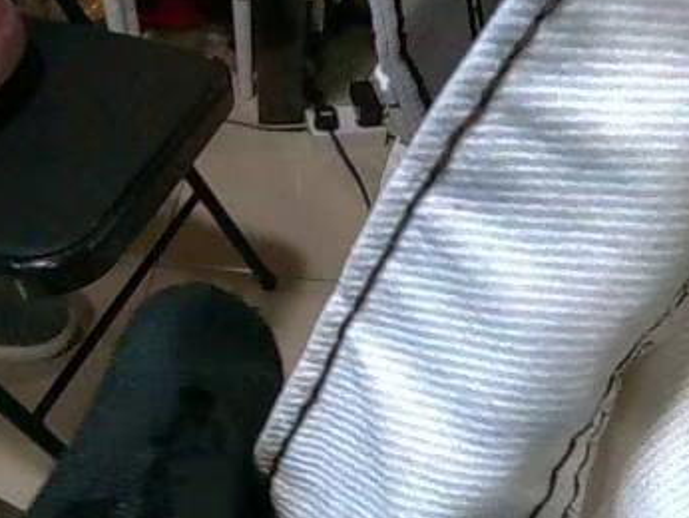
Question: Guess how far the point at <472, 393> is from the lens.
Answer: around 60 mm

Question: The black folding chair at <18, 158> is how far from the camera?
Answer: around 834 mm

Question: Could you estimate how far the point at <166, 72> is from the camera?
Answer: around 920 mm

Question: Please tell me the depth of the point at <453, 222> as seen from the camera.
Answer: around 59 mm

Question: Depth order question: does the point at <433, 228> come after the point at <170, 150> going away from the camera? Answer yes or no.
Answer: no

